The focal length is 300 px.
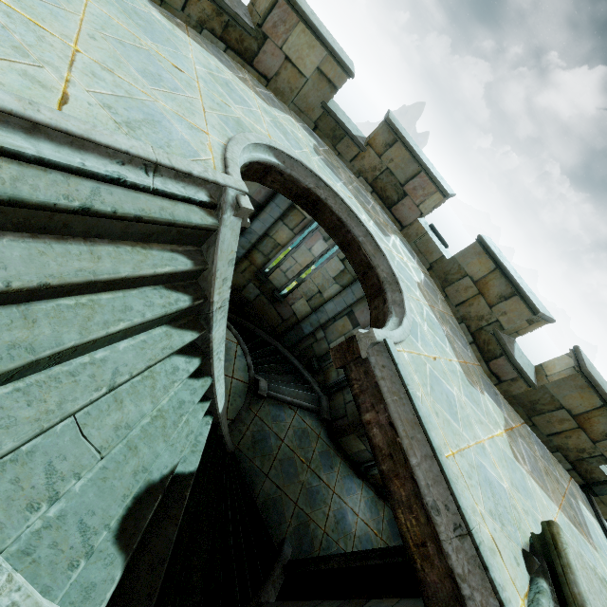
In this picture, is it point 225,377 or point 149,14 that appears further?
point 225,377

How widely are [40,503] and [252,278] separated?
8.85 meters

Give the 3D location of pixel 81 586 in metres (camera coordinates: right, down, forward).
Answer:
(-1.62, 2.06, 2.21)

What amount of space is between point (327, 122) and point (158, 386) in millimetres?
7080

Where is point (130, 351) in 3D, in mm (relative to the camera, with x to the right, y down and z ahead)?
(-1449, 401, 2541)

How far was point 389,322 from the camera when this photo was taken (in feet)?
14.5

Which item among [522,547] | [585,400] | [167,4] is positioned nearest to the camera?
[522,547]

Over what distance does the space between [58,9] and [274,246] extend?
7.11 m

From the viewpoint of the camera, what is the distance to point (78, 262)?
2.07 meters

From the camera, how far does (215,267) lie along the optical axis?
9.65ft

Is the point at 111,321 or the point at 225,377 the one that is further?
the point at 225,377

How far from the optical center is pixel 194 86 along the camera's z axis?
3.87 meters

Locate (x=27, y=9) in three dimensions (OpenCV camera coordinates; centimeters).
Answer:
(-218, -233, 241)

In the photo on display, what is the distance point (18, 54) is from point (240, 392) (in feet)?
21.4

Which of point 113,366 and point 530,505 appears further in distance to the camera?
point 530,505

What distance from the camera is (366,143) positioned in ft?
24.8

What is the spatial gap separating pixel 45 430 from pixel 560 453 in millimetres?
8625

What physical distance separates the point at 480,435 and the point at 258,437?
4642mm

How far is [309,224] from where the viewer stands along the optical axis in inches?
353

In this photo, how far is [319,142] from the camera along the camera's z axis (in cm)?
720

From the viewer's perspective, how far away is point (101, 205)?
2.07 metres

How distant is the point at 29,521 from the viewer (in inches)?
72.6

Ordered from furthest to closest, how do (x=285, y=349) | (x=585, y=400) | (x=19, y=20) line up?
(x=285, y=349)
(x=585, y=400)
(x=19, y=20)
